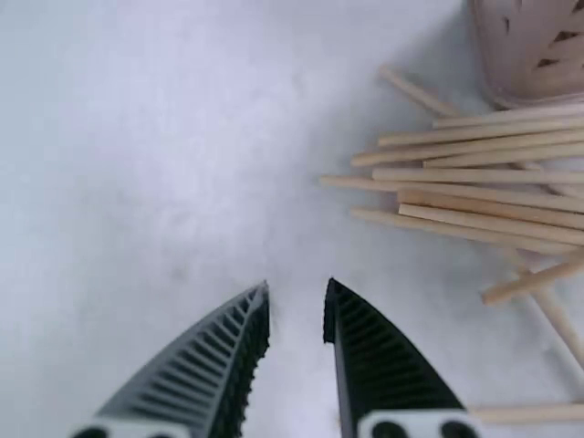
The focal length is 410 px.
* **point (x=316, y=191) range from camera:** 194 mm
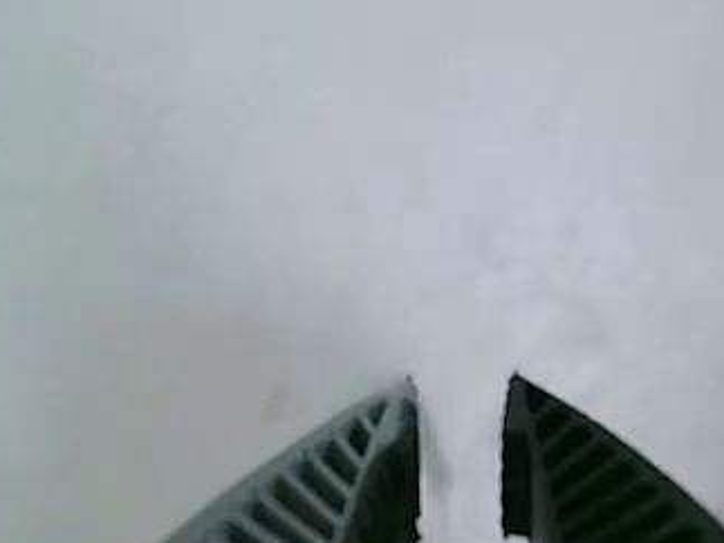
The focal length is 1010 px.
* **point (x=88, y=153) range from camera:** 274 mm
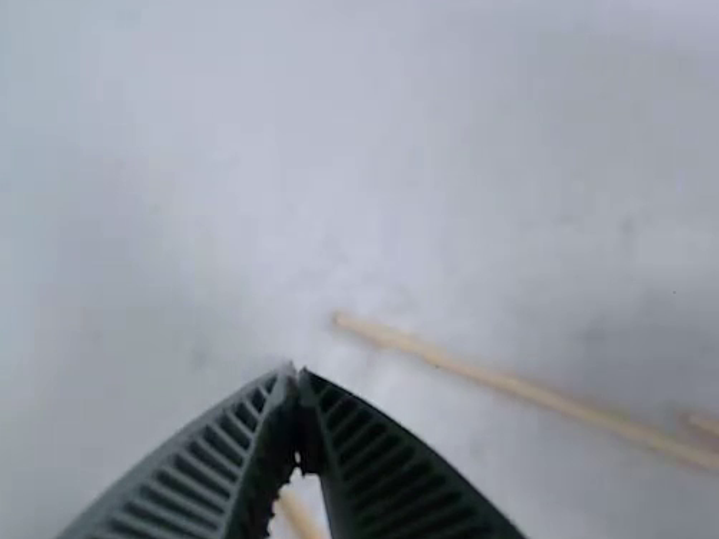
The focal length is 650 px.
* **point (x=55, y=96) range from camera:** 278 mm
